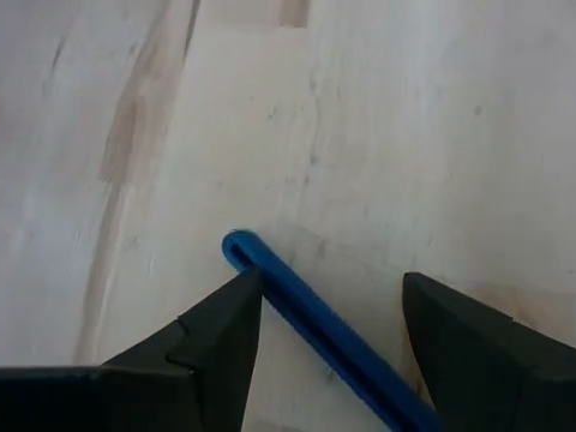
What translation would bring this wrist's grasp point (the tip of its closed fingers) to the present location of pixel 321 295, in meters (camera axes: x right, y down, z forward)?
(-0.003, 0.002, 0.001)

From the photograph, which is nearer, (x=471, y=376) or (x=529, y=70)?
(x=471, y=376)

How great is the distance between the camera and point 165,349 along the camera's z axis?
0.063m

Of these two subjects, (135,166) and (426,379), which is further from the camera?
(135,166)

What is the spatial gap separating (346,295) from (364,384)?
2.3 cm

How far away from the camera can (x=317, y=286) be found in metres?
0.111

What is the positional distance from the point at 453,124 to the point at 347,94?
1.31 inches

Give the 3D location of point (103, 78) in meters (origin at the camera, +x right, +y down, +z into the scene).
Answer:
(-0.067, -0.050, 0.144)

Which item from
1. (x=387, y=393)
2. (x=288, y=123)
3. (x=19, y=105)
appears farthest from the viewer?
(x=19, y=105)

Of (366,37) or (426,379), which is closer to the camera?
(426,379)

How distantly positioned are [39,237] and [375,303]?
11.3cm

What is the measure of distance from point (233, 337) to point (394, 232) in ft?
0.184

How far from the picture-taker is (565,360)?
0.194ft

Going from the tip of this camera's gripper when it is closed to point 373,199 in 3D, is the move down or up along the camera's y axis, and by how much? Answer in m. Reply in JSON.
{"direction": "up", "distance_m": 0.025}

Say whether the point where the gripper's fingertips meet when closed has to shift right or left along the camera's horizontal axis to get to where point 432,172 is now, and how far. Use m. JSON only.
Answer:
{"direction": "right", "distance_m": 0.029}

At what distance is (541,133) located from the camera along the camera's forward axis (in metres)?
0.108

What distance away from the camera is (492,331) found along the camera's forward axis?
6.9 centimetres

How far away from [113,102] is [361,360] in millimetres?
120

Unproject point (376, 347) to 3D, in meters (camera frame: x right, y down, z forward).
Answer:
(0.024, 0.036, 0.104)

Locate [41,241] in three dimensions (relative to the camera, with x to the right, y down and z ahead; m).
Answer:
(-0.084, 0.009, 0.133)

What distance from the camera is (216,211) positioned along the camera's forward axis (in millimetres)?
122

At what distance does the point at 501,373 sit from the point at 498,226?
5.3 cm

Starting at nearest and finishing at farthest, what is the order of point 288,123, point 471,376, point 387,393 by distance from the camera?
point 471,376 → point 387,393 → point 288,123

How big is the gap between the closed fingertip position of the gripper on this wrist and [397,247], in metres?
0.021

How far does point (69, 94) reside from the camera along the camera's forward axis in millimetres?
145

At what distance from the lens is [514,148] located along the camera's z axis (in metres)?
0.108

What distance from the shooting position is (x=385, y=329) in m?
0.104
